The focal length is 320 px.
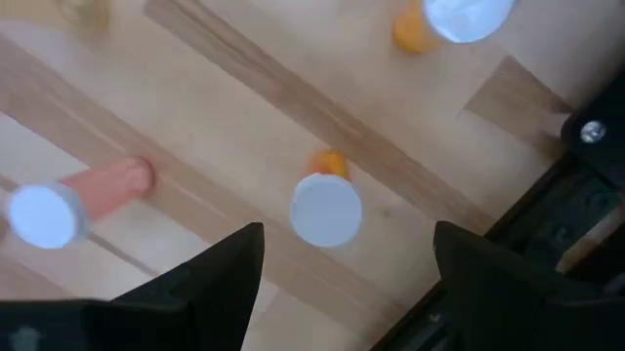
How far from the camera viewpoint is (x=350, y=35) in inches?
6.09

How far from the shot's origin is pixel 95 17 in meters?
0.157

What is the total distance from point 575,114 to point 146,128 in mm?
211

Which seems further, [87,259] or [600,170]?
[87,259]

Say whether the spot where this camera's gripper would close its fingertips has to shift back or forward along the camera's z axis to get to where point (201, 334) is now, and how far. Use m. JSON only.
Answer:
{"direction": "back", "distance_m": 0.043}

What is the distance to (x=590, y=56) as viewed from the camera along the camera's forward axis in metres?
0.153

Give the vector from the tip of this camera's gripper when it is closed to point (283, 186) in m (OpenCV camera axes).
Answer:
(-0.027, -0.013, 0.069)

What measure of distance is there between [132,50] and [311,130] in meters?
0.100

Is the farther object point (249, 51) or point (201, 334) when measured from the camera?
point (249, 51)

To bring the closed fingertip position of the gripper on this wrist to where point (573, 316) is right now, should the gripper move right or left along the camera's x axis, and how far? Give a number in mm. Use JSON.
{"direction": "right", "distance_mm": 33}

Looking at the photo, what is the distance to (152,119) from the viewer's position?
0.170 m

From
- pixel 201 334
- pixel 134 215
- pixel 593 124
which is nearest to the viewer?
pixel 201 334

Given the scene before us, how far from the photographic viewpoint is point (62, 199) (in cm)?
11.8

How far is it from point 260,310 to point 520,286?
0.170 metres

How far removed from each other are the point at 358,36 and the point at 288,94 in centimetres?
4.5

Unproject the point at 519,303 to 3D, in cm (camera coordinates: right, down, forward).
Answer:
(4.2, 2.6, 6.4)

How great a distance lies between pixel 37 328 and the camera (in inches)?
1.49

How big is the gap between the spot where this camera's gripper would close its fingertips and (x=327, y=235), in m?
0.008

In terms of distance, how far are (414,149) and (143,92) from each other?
147mm

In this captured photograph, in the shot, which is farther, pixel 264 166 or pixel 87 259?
pixel 87 259

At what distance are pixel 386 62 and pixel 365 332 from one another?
16.5 centimetres

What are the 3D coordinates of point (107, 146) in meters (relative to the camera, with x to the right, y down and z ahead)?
(-0.115, -0.017, 0.176)

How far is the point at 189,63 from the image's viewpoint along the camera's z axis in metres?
0.161

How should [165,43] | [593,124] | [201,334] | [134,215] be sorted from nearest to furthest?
1. [201,334]
2. [593,124]
3. [165,43]
4. [134,215]

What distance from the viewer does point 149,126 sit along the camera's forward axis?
0.562 ft

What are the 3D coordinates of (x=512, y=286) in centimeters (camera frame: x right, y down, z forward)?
(4.2, 2.3, 6.6)

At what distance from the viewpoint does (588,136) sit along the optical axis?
140 millimetres
